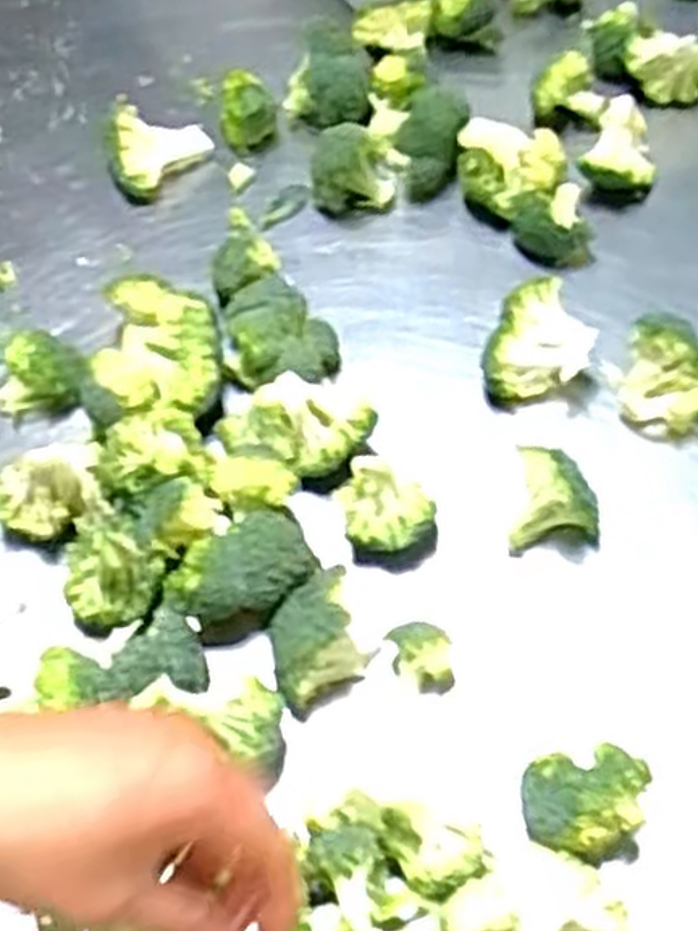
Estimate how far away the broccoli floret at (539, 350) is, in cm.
65.7
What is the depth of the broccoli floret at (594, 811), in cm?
49.8
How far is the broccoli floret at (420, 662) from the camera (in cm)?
55.6
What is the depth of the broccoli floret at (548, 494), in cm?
59.5
